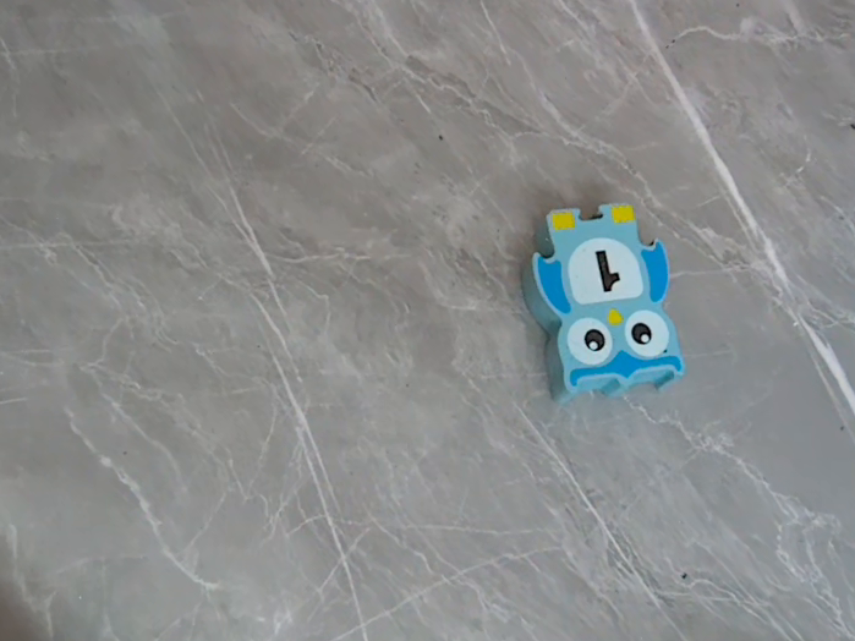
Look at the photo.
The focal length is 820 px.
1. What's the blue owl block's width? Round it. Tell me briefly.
5 cm or so.
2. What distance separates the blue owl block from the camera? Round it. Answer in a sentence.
It's 32 cm away.
